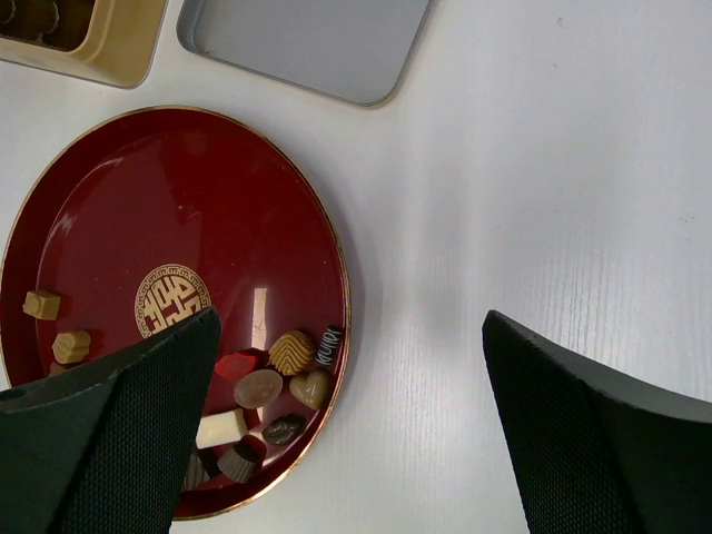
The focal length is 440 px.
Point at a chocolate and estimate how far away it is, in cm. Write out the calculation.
Position in the image: (283, 431)
Edge pixels: (270, 443), (297, 416)
Size in the image = √((297 − 270)² + (443 − 416)²) = 38 px
Real size ≈ 2.6 cm
Depth = focal length × real size / size in the image = 440 × 2.6 / 38 = 30.1 cm
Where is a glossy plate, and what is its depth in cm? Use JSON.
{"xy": [167, 194], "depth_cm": 34.3}
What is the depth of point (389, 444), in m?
0.298
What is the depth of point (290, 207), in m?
0.315
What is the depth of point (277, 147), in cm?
29.6
